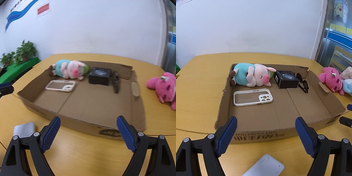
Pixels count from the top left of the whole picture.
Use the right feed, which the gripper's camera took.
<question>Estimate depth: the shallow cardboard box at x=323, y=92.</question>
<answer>15.7 inches, roughly.</answer>
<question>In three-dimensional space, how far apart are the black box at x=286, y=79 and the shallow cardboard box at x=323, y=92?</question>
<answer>Roughly 7.9 inches in a straight line.</answer>
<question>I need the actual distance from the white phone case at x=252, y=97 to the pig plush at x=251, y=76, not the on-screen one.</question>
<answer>It comes to 3.4 inches.</answer>
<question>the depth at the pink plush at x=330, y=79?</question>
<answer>Maybe 19.2 inches.</answer>
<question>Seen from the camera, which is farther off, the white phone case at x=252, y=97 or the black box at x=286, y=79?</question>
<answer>The black box, it's more distant.</answer>
